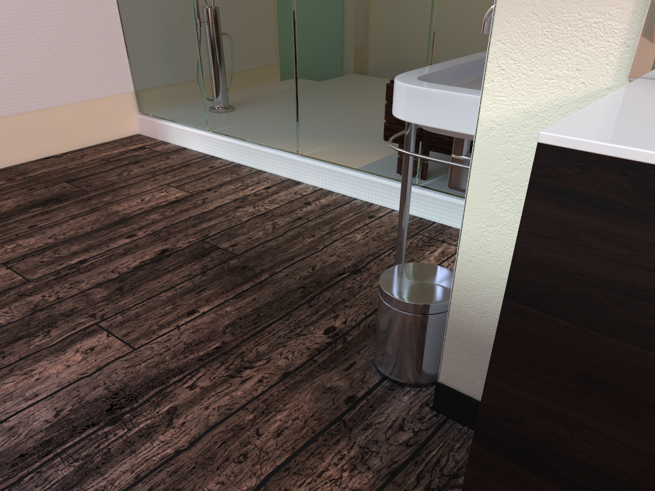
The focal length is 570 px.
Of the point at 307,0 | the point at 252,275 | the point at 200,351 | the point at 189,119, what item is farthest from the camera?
the point at 189,119

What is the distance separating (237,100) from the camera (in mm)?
2951

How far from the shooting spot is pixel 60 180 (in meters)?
2.90

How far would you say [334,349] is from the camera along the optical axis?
1.67 m

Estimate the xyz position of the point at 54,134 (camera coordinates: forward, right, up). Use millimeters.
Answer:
(3217, -1552, 759)

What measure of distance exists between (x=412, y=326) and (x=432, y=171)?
1.13 m

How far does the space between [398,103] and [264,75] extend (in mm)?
1602

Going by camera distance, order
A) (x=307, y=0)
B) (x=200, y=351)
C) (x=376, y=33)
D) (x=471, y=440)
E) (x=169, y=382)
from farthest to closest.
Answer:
(x=307, y=0) → (x=376, y=33) → (x=200, y=351) → (x=169, y=382) → (x=471, y=440)

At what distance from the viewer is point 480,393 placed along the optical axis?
1338 millimetres

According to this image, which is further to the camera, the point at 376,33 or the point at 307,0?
the point at 307,0

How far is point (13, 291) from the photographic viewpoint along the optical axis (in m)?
1.96

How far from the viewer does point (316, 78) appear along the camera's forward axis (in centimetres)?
256

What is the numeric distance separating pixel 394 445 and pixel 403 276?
42 cm

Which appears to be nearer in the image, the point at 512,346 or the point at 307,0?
the point at 512,346

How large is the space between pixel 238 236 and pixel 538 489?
1702 millimetres

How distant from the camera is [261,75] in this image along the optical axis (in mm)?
2770

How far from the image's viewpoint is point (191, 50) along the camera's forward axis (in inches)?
119

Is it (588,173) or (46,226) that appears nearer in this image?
(588,173)

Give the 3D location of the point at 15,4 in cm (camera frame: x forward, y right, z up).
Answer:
(286, -157, 133)

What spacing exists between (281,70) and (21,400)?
184 centimetres

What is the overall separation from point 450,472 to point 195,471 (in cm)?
58

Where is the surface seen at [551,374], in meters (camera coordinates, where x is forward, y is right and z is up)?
(0.72, 0.28, -0.14)

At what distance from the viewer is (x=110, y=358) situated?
5.37ft
